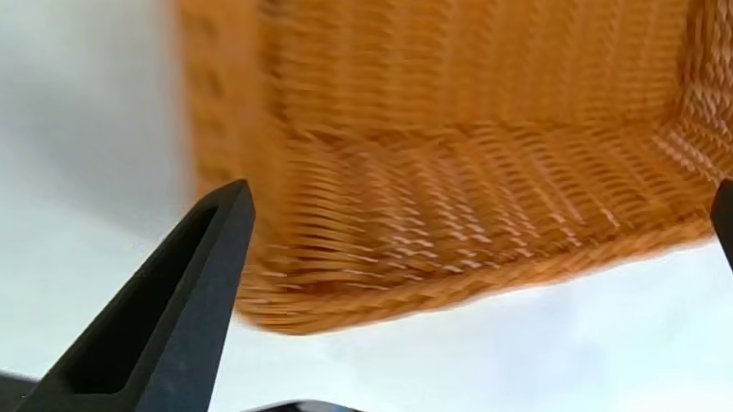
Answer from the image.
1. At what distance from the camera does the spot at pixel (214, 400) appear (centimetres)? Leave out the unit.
30.7
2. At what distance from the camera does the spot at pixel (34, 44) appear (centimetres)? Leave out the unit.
22.5
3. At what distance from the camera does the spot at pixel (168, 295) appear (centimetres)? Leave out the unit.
9.4
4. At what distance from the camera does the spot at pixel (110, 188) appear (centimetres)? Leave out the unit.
25.2
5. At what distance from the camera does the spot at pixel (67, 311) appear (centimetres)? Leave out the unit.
26.4
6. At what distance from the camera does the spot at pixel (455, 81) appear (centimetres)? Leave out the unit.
28.0
